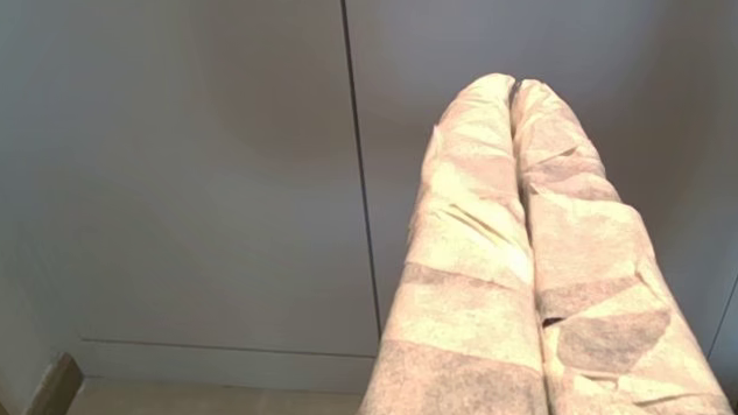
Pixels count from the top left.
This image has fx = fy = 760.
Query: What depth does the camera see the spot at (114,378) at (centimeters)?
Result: About 130.2 centimeters.
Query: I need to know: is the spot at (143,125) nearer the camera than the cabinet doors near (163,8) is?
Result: no
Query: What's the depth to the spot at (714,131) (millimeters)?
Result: The depth is 771 millimeters.
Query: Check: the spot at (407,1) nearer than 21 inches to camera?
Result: no
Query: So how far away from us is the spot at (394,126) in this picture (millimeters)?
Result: The depth is 827 millimeters.
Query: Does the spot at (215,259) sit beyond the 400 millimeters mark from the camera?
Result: yes
